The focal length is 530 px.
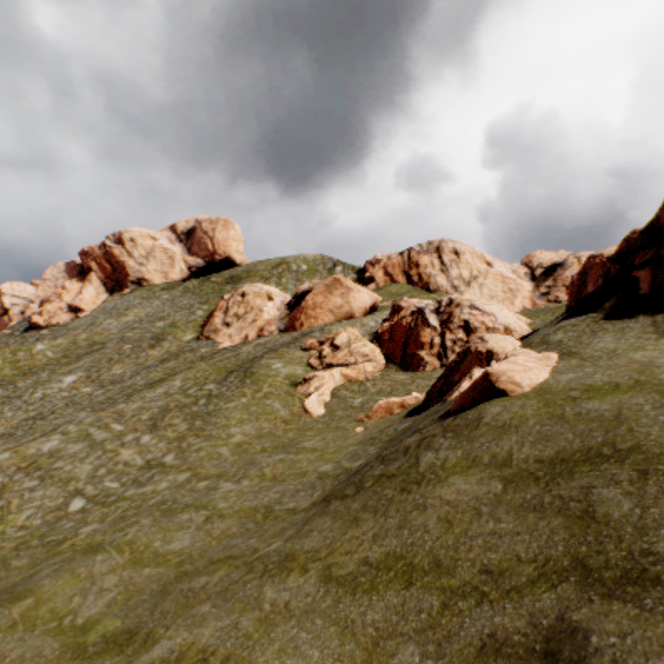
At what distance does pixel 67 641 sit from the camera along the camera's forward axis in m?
13.6

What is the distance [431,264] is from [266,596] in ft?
206

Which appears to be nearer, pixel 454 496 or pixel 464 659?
pixel 464 659

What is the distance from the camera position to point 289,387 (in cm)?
3595

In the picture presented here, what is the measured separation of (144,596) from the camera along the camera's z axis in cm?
1485

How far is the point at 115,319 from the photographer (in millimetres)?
77594

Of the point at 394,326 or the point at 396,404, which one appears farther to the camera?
the point at 394,326

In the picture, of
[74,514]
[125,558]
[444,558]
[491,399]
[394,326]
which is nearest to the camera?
[444,558]

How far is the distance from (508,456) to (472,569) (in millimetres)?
3741

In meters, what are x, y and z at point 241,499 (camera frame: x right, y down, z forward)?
(-3.46, 6.62, 20.96)

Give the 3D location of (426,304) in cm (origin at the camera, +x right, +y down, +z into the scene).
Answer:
(788, -211, 4342)

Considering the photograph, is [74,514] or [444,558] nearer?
[444,558]

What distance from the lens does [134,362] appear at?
5839 centimetres

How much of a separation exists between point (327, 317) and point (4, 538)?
3150cm

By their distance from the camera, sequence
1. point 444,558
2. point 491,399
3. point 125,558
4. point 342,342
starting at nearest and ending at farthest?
point 444,558, point 491,399, point 125,558, point 342,342

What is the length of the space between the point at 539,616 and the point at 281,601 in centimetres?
600

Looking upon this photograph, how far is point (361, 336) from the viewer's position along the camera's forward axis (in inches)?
1666

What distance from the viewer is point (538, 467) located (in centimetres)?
1191

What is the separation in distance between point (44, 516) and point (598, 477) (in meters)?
25.4

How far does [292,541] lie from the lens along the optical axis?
557 inches

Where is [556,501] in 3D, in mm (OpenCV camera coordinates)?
(4724, 3579, 10485)

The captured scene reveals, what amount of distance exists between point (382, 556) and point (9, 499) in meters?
24.6

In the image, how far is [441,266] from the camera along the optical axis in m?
70.8
